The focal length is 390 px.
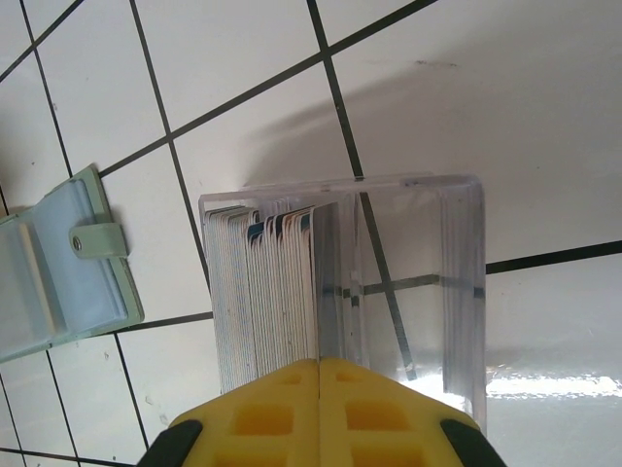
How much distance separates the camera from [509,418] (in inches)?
5.67

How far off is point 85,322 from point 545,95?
0.290 meters

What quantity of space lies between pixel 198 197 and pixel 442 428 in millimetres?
173

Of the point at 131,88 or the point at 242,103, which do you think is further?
the point at 131,88

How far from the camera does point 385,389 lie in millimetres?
73

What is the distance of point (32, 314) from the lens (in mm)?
278

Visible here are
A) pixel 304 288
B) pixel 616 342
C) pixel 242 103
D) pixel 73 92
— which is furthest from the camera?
pixel 73 92

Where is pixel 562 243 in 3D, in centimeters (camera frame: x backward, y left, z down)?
(-12.8, -8.5, 0.2)

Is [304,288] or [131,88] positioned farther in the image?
[131,88]

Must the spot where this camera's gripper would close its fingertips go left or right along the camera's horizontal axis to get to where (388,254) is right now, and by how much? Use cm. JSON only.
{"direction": "right", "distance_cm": 3.0}

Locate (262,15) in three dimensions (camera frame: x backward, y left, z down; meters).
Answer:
(-0.170, 0.021, -0.099)

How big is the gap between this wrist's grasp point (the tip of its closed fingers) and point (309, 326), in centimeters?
1.4

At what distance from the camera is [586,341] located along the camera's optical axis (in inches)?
5.08

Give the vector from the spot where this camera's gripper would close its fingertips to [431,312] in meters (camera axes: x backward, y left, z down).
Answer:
(-0.060, -0.046, -0.004)

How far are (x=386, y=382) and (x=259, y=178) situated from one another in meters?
0.129

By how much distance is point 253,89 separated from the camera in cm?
17.9

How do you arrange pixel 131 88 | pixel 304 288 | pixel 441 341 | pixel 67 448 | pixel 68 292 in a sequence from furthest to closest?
1. pixel 67 448
2. pixel 68 292
3. pixel 131 88
4. pixel 441 341
5. pixel 304 288

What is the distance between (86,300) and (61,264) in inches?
1.26

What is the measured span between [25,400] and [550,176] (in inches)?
17.07

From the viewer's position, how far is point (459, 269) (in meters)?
0.147

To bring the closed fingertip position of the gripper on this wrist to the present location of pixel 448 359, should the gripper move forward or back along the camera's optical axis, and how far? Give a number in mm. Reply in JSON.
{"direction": "forward", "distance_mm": 59}

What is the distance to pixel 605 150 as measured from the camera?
119 millimetres

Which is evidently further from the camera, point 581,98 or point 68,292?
point 68,292

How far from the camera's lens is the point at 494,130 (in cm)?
13.3

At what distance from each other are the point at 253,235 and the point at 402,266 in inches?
2.81

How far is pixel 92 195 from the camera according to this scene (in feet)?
0.795

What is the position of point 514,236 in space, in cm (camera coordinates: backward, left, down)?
(-13.5, -7.2, 0.0)
